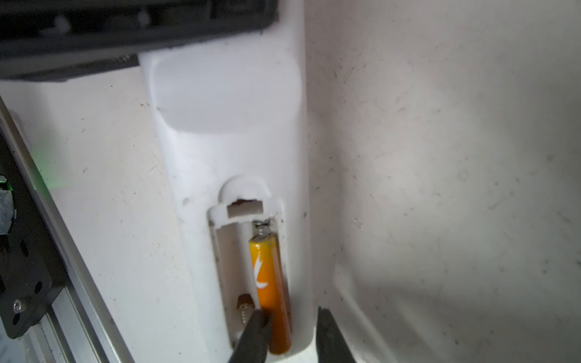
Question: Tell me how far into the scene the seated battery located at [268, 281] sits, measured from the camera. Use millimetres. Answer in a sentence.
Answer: Seen from the camera, the seated battery located at [268, 281] lies at a depth of 87 millimetres.

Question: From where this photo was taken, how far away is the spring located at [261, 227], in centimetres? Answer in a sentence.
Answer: From where the picture was taken, the spring located at [261, 227] is about 8.8 centimetres away.

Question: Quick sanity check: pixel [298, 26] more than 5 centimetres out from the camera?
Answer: yes

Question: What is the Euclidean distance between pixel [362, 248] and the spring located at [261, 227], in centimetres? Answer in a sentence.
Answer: Taking depth into account, pixel [362, 248] and the spring located at [261, 227] are 5.7 centimetres apart.

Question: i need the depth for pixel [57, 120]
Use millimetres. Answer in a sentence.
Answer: From where the picture was taken, pixel [57, 120] is about 216 millimetres away.

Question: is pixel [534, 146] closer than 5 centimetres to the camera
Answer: no

